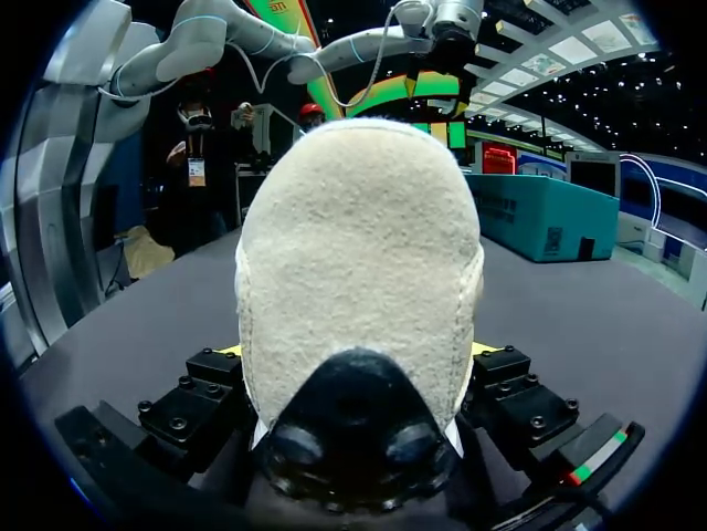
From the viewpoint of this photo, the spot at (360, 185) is 6.0 cm away.
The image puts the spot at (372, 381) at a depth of 5.0 cm.
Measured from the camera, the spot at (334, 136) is 6.2 cm away.
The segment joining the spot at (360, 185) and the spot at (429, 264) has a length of 2.8 cm.
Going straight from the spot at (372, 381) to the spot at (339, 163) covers 5.7 cm.
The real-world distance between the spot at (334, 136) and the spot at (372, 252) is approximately 3.5 cm.
